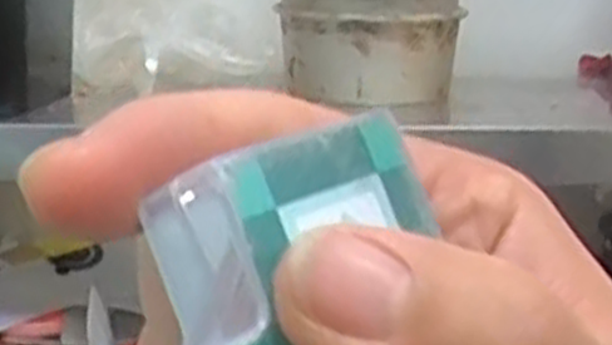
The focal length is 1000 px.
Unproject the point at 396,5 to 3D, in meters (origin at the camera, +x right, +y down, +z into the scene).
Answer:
(0.068, -0.125, 0.751)

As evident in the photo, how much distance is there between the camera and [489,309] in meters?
0.126

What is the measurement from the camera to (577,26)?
628 mm

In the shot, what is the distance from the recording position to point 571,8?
618mm

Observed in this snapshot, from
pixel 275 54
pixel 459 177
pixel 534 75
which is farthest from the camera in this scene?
pixel 275 54

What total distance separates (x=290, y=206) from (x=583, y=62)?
0.568 m

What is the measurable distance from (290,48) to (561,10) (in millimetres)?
262

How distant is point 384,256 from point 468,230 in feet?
0.155

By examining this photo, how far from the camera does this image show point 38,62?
0.834 metres

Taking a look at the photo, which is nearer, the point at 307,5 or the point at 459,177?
the point at 459,177

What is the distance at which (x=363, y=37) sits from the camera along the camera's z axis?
779 millimetres

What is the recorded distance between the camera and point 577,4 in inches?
23.93

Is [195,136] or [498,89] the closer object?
[195,136]

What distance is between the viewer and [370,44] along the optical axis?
2.561 feet

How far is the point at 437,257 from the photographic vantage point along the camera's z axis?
0.434 feet

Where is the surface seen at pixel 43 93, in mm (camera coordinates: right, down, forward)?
(-221, -66, 842)

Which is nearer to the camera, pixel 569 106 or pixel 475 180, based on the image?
pixel 475 180

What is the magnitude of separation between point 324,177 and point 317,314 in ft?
0.078

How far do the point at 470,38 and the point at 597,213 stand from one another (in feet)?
0.681

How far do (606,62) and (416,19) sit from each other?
0.172 m

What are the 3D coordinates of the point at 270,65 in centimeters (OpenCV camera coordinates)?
(-3.1, -9.3, 87.2)

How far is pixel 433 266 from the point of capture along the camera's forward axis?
0.131 metres

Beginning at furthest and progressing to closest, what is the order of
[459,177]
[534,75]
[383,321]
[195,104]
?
[534,75] → [459,177] → [195,104] → [383,321]
